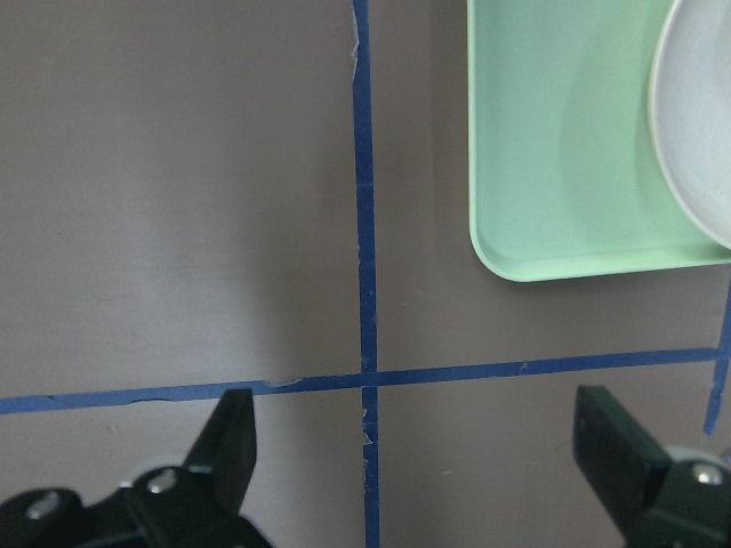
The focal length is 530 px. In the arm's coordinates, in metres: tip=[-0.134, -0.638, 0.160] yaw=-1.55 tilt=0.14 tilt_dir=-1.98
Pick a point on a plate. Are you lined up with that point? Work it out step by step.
Plate: pixel (691, 69)
Where the gripper would land: (365, 267)
Gap right in the image ≈ 0.185 m
Gap up in the image ≈ 0.107 m
Image right, in the arm's axes = (cos(yaw), sin(yaw)) = (cos(-1.55), sin(-1.55)) = (0.021, -1.000)
Image up, in the arm's axes = (-sin(yaw), cos(yaw)) = (1.000, 0.021)
Move = gap right × image right + gap up × image up = 0.185 × (0.021, -1.000) + 0.107 × (1.000, 0.021) = (0.111, -0.183) m
Goal = tip + move = (-0.134, -0.638) + (0.111, -0.183) = (-0.023, -0.821) m
Distance to move = √(0.111² + (-0.183)²) = 0.214 m
Lined up (within 0.02 m)? 0.214 ≥ 0.02, so no
